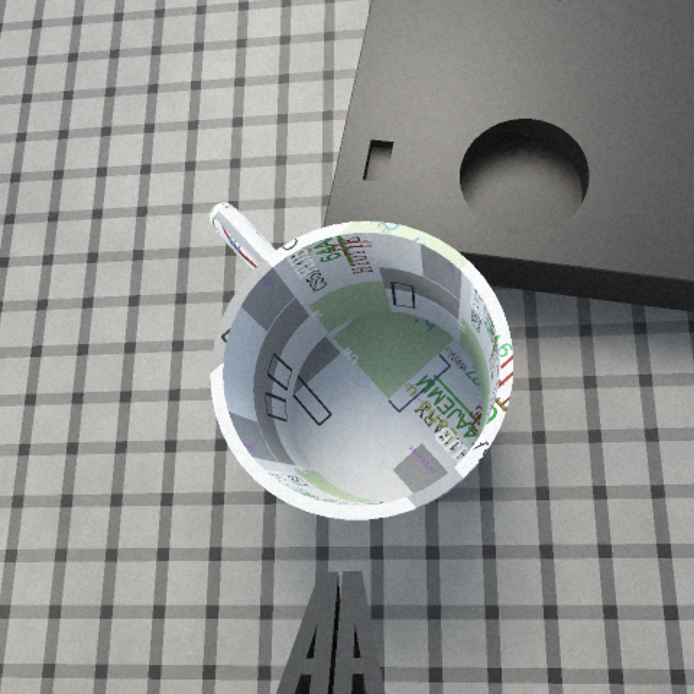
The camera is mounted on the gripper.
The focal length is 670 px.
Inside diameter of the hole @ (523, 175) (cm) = 4.7
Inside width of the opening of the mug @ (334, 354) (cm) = 8.0
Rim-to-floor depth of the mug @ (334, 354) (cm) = 7.0
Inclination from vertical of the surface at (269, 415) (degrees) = 3
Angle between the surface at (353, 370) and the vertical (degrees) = 90
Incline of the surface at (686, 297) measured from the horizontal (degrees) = 90
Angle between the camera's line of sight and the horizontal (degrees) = 73
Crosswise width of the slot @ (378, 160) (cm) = 0.9
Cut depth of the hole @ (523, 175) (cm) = 1.5
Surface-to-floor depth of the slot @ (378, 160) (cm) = 0.5
